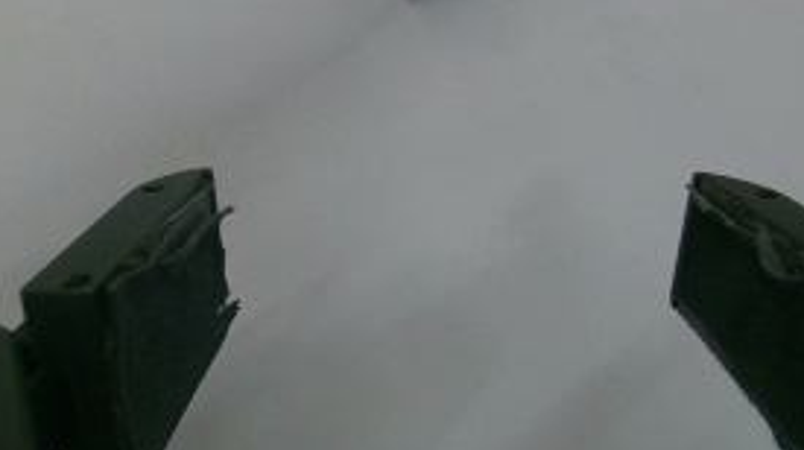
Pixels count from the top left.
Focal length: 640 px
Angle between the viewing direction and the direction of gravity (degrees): 29 degrees
